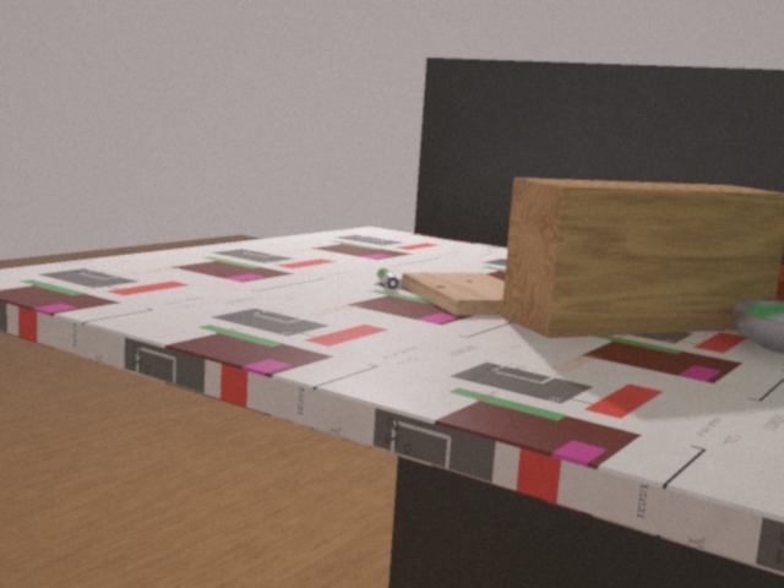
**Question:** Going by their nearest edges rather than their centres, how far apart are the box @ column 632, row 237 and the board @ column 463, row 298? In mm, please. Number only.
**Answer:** 7

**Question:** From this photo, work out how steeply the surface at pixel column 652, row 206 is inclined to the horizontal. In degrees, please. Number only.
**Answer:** 90

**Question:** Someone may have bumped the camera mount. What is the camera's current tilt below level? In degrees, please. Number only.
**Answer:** 11

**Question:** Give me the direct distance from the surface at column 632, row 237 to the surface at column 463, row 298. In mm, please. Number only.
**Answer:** 164

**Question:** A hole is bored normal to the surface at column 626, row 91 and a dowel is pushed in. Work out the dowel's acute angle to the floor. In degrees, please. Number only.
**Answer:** 0

